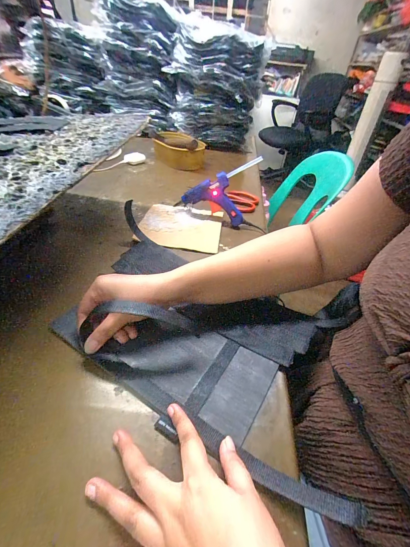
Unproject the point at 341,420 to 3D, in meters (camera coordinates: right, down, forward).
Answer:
(0.146, 0.156, 0.277)

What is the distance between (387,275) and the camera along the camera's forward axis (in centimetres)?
21.2

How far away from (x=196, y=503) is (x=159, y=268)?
1.007ft

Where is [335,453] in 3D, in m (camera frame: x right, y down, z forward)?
(0.137, 0.189, 0.273)

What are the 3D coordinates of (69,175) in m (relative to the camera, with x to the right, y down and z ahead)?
(-0.147, -0.106, 0.288)

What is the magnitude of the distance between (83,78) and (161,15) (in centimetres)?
34.4

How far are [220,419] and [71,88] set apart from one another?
118.1 cm

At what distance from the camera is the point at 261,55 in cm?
81.8

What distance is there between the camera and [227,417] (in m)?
0.260

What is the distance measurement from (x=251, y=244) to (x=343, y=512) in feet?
0.882

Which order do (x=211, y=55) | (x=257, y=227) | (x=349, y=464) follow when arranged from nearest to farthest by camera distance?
(x=349, y=464), (x=257, y=227), (x=211, y=55)

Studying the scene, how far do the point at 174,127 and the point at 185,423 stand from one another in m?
0.993

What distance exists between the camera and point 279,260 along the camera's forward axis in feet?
1.084

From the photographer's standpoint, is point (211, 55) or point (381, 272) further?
point (211, 55)

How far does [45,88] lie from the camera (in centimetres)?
95.7

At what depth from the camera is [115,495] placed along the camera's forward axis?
0.199m

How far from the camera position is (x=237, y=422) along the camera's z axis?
257 millimetres

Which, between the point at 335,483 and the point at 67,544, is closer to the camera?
the point at 67,544

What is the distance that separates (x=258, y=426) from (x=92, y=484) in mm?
150

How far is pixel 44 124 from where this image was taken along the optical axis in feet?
1.407

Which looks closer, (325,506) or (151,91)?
(325,506)

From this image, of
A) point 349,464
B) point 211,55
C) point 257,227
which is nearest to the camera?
point 349,464

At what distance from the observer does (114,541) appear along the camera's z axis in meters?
0.192
